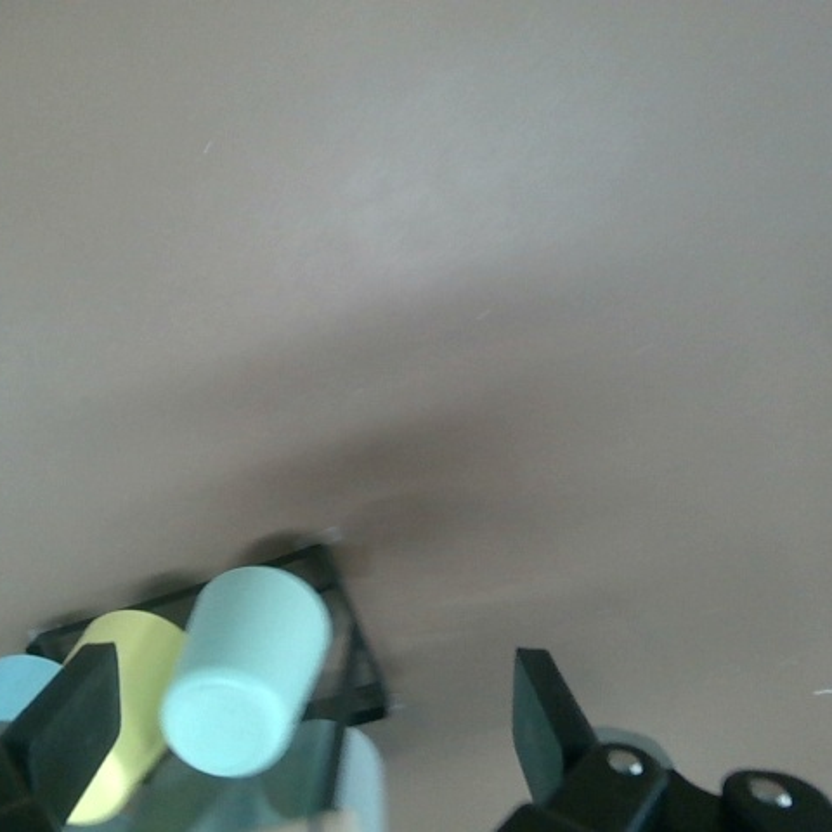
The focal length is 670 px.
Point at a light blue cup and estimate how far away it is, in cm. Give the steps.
Pixel: (260, 624)
Endpoints: (212, 773), (279, 571)
Apparent size = √((279 − 212)² + (773 − 571)²) = 213 px
Physical size ≈ 10.1 cm
Distance = focal length × physical size / apparent size = 670 × 10.1 / 213 = 31.8 cm
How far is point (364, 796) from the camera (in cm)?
35.5
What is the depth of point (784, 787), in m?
0.095
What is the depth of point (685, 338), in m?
0.404
